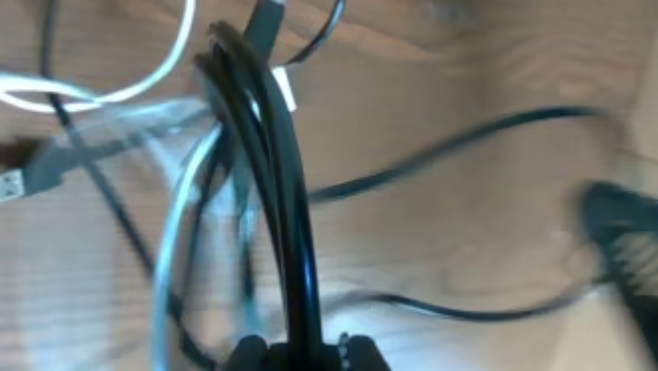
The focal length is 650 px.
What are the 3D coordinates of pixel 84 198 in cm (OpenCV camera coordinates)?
(-12.2, 0.6, 32.0)

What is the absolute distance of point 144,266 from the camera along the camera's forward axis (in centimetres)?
36.1

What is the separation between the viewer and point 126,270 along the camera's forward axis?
353 millimetres

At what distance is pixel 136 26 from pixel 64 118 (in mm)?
56

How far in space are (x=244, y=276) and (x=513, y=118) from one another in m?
0.335

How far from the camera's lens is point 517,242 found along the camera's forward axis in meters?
0.735

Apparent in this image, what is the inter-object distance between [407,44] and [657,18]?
1.755ft

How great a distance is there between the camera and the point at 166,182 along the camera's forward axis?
0.354m

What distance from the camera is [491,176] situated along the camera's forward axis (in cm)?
63.6

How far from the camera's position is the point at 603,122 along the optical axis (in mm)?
818

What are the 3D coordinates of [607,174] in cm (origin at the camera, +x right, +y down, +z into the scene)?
(37.5, -1.6, 88.5)

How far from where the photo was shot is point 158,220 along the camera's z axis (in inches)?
14.08

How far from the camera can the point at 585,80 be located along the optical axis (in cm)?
73.3

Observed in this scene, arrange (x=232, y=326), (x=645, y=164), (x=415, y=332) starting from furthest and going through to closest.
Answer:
(x=645, y=164)
(x=415, y=332)
(x=232, y=326)

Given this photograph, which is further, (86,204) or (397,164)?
(397,164)

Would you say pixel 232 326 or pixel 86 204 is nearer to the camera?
pixel 86 204

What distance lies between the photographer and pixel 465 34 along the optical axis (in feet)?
1.715

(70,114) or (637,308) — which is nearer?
(637,308)

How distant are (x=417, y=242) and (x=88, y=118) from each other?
339mm

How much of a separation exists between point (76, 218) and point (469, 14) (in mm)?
346

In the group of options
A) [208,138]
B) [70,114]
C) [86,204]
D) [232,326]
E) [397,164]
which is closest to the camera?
[70,114]

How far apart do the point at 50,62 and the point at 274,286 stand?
0.736 feet

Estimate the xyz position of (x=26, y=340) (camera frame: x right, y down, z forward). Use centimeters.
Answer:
(-15.1, 7.7, 32.2)
